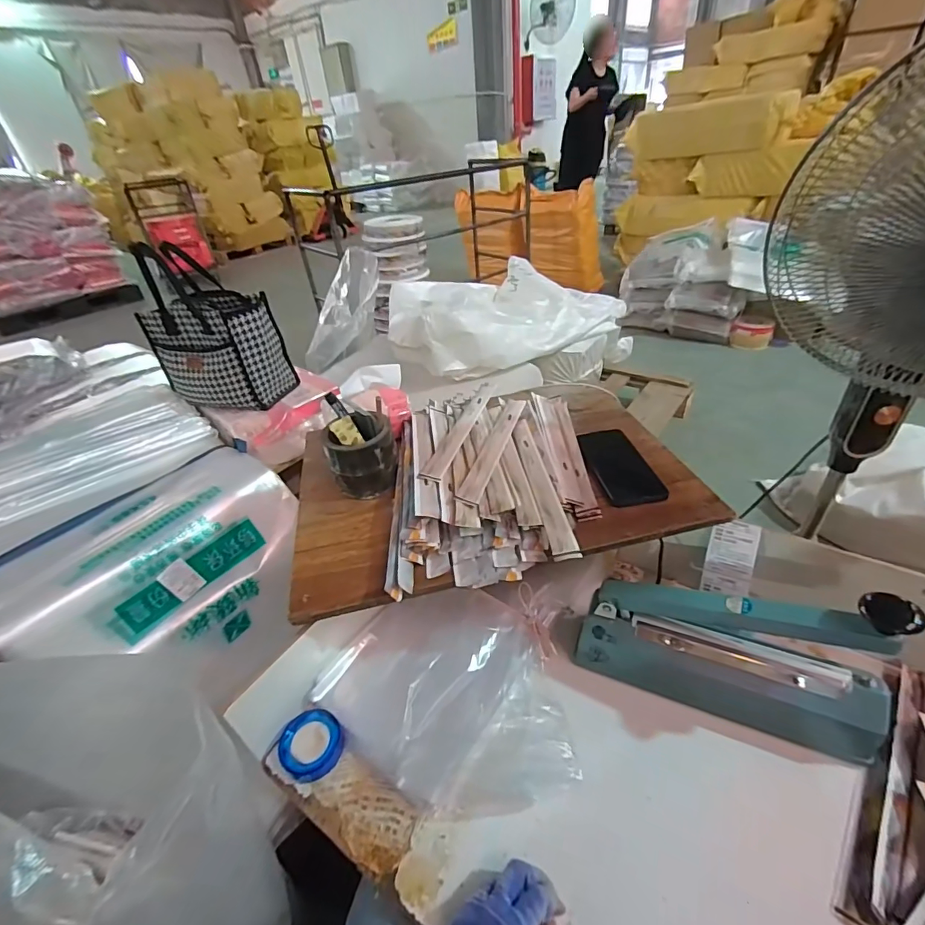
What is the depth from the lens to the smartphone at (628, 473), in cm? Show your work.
Edges: (577, 435), (667, 498)
True size parallel to the image plane ≈ 15.7 cm
Size in the image = √((667 − 577)² + (498 − 435)²) = 110 px
Focal length ≈ 460 px
Depth = focal length × true size / size in the image = 460 × 15.7 / 110 = 65.7 cm
